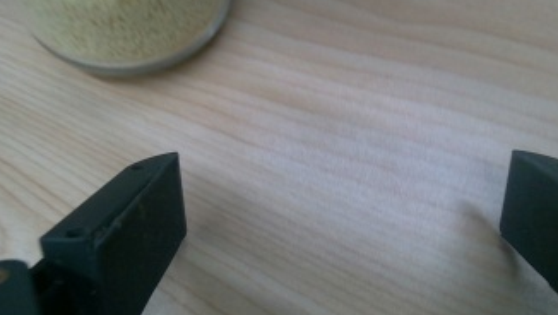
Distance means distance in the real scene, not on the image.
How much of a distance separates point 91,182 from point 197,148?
1.77 inches

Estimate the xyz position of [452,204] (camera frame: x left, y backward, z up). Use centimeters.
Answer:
(-6.7, -14.0, -1.8)

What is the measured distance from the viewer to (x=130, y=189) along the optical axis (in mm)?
78

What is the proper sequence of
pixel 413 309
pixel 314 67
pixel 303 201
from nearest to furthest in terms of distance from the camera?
1. pixel 413 309
2. pixel 303 201
3. pixel 314 67

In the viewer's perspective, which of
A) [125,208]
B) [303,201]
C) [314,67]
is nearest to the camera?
[125,208]

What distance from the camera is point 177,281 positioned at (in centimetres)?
13.8

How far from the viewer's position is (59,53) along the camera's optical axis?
0.164 meters

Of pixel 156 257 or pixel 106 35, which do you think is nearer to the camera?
pixel 156 257

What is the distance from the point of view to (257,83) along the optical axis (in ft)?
0.568

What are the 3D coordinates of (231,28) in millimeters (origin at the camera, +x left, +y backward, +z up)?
(24, -189, 66)

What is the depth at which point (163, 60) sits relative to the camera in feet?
0.543

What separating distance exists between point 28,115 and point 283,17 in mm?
128

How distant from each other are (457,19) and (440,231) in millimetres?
110

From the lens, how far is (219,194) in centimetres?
15.2

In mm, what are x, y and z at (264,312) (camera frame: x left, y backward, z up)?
(5, -131, -53)

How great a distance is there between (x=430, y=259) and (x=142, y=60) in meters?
0.141

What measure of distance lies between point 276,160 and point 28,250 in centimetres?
10.0

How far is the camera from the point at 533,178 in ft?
0.274

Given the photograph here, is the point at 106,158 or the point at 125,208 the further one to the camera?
the point at 106,158

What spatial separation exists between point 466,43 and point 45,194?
0.199 m

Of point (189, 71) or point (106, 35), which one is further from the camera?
point (189, 71)

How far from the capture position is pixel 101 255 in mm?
63

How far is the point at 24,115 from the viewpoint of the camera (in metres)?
0.178
